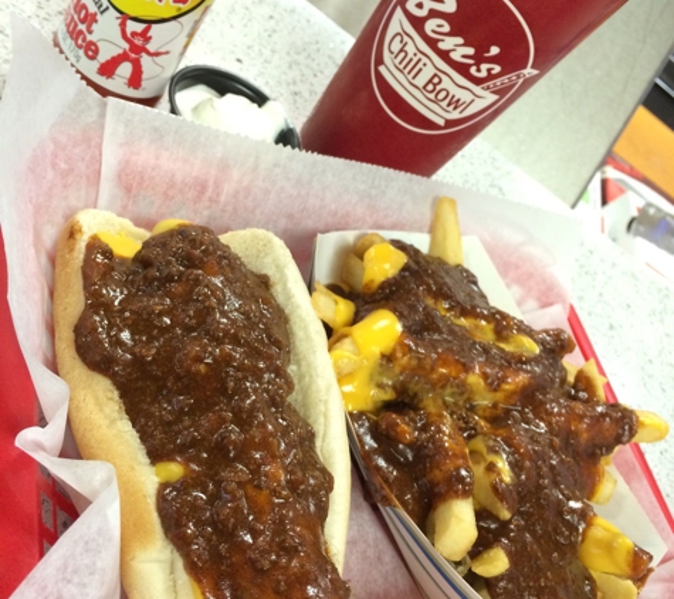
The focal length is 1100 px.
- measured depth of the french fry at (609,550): 401 millimetres
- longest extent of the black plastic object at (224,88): 57 millimetres
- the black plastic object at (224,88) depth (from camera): 468 millimetres
